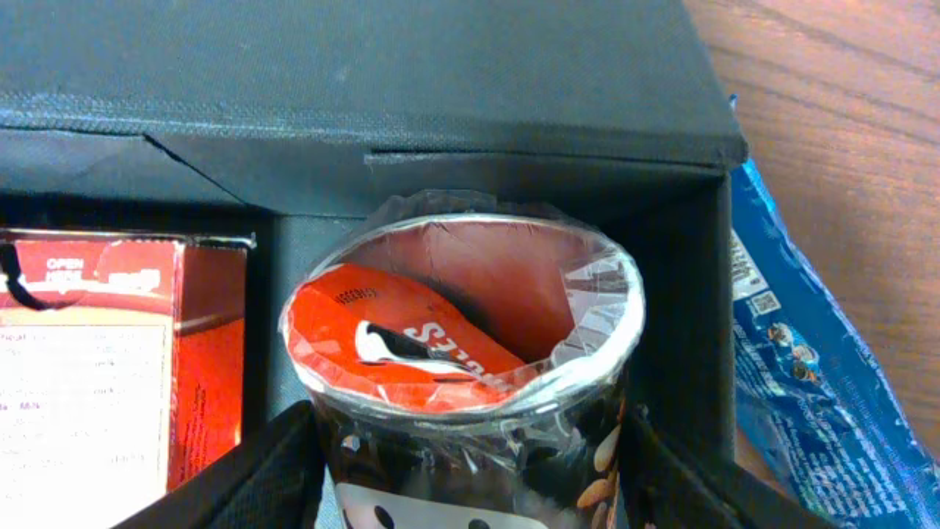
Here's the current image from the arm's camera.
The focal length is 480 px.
> Estimate the distance from the fingertips to the plastic-wrapped snack cup @ (463, 353). (Unit: centimeters)
2.5
> Determine whether the hinged flap lid @ (353, 66) is within 4 centimeters of the end-effector fingertips.
no
